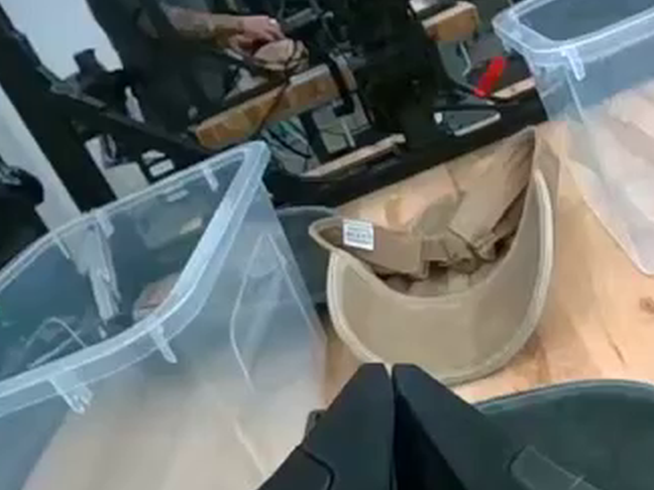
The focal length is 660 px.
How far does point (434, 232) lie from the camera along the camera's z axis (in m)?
0.501

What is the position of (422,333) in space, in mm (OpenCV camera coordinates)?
(61, 57, 416)

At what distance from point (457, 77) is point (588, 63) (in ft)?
1.418

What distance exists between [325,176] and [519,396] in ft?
1.771

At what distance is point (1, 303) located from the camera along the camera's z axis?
1.410 ft

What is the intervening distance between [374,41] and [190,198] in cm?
30.3

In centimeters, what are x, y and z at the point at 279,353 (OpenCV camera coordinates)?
(-3.0, 7.0, 41.5)

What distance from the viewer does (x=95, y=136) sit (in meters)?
0.727

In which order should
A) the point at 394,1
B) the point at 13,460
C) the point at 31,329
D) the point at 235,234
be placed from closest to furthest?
the point at 13,460 → the point at 235,234 → the point at 31,329 → the point at 394,1

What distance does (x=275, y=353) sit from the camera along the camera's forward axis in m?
0.408

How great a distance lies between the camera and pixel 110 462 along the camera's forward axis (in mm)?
300

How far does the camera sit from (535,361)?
36.1 cm

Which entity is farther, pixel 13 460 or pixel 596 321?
pixel 596 321

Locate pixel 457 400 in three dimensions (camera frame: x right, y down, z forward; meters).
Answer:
(0.018, 0.021, 0.088)

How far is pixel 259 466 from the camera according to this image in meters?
0.340

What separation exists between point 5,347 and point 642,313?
15.44 inches

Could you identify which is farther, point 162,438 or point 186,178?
point 186,178

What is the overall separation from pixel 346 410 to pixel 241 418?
0.279m

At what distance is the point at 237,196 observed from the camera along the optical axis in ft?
1.223

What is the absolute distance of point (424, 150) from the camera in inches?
28.27

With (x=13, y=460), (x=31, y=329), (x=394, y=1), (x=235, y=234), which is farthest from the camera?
(x=394, y=1)

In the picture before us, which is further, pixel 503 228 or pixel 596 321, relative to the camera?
pixel 503 228

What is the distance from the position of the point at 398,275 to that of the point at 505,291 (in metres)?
0.097
